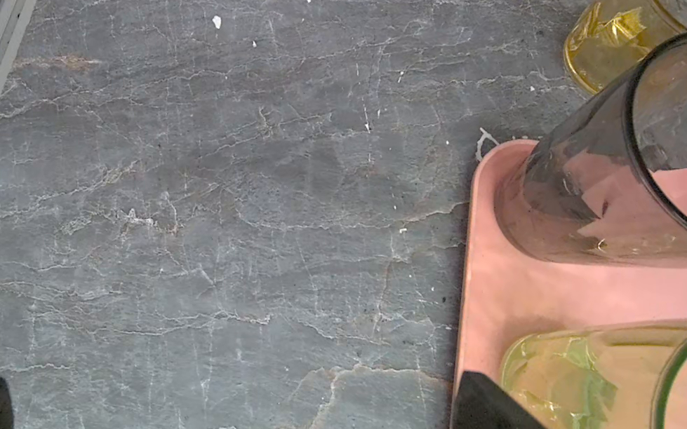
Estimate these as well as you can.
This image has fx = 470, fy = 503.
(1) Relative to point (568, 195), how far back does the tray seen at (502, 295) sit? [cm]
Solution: 8.0 cm
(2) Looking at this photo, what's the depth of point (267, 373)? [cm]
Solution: 29.9 cm
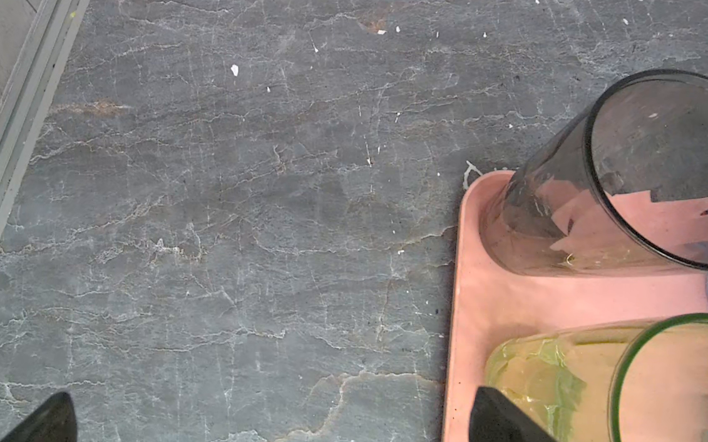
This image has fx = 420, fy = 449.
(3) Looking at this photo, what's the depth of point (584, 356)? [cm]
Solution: 21.1 cm
